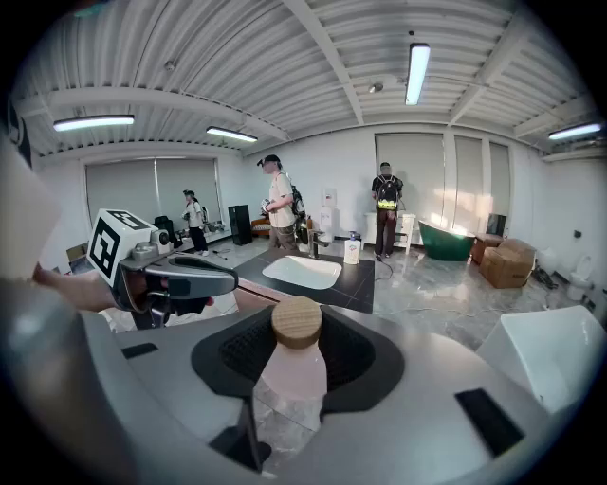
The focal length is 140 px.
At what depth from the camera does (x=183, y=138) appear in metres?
2.401

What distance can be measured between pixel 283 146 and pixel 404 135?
3.085 metres

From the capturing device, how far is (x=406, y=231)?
2479mm

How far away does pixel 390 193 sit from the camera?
83.66 inches

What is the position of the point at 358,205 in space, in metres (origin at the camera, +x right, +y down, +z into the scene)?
(1.311, -0.823, 3.229)

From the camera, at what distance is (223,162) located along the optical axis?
3.720 meters

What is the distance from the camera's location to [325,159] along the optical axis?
3241 millimetres

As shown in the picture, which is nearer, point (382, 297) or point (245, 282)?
point (245, 282)

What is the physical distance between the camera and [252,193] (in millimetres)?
4549

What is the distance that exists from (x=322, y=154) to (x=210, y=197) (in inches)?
133.21

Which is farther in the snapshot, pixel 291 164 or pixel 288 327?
pixel 291 164

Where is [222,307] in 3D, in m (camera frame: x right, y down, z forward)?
(-0.959, 0.810, 1.488)

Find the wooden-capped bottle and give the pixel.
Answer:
(296, 365)

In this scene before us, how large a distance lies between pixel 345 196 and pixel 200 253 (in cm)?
380.3

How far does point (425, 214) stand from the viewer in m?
2.600

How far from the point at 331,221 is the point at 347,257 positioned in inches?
99.58

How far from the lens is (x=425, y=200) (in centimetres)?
252.2

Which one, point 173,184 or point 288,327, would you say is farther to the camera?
point 173,184
